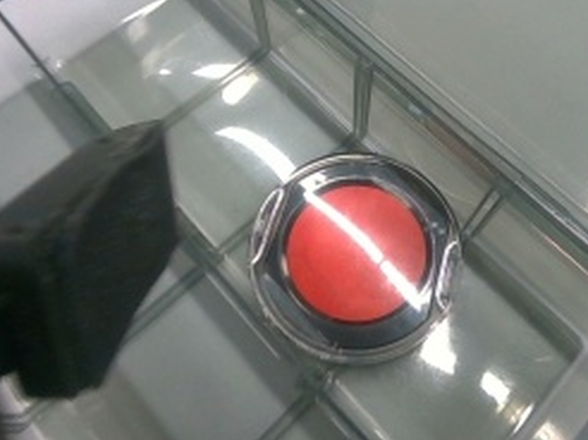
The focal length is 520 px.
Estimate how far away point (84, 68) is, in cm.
18.6
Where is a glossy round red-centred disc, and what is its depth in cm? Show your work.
Position in the image: (357, 257)
Edge pixels: (288, 253), (426, 253)
Size in pixels = 426 - 288 = 138 px
Real size ≈ 4.1 cm
Distance = focal length * real size / size in pixels = 520 * 4.1 / 138 = 15.4 cm
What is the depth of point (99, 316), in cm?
6.7
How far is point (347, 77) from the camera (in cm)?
16.7
